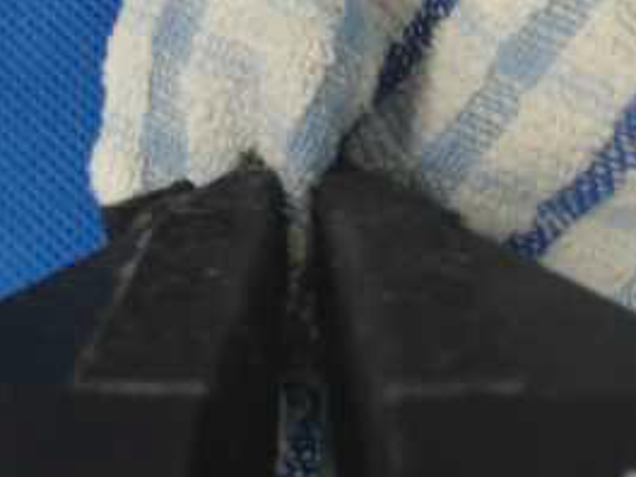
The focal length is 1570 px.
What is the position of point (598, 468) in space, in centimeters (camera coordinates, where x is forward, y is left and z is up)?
(7.8, -1.4, -1.1)

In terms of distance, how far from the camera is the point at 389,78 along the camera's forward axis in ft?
0.525

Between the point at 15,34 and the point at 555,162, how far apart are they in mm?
57

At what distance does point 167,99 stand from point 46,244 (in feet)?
0.070

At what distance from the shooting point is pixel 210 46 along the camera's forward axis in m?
0.156

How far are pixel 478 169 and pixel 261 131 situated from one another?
0.076ft

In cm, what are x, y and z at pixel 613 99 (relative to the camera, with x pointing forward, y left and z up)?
(15.7, -3.0, 1.4)

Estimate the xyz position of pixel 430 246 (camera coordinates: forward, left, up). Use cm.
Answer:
(12.1, -0.9, -0.1)

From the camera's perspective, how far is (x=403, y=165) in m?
0.161

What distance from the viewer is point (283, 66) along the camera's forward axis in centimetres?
14.9

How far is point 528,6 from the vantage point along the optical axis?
15.6cm

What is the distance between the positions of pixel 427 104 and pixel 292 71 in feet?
0.057

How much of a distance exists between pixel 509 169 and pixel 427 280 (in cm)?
5.3

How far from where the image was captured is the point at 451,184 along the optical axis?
0.161m

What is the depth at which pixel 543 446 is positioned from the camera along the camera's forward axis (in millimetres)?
79

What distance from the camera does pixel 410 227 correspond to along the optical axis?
0.416 feet

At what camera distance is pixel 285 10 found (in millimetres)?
148

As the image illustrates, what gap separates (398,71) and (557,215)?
22 mm
